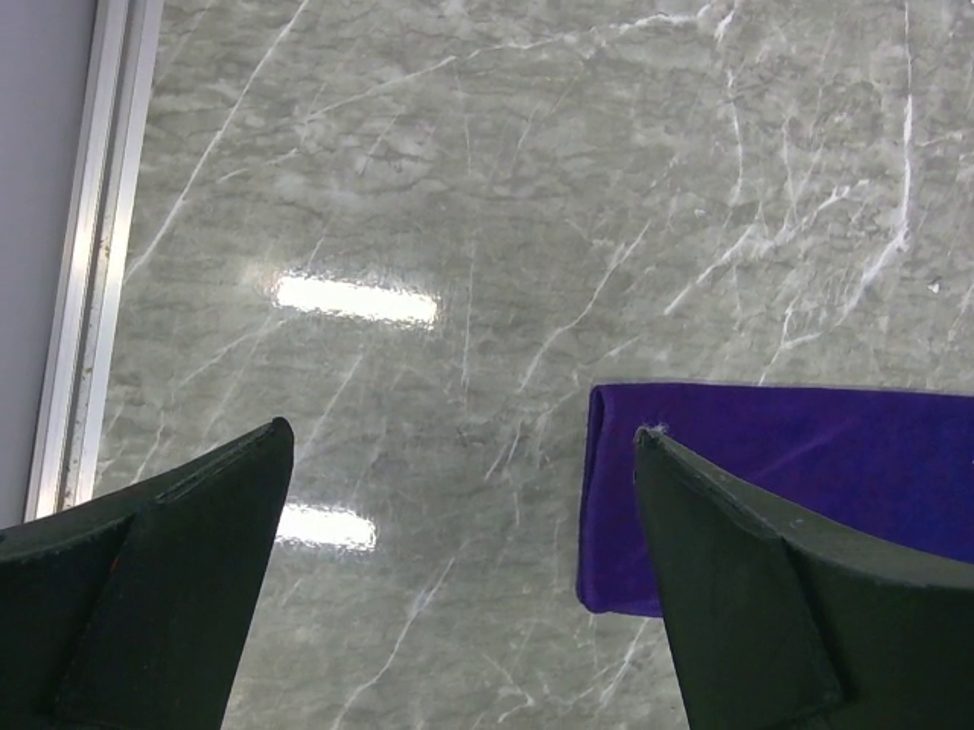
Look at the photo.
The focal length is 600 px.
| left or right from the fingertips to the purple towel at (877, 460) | right |
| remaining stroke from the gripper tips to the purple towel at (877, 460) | 123 mm |
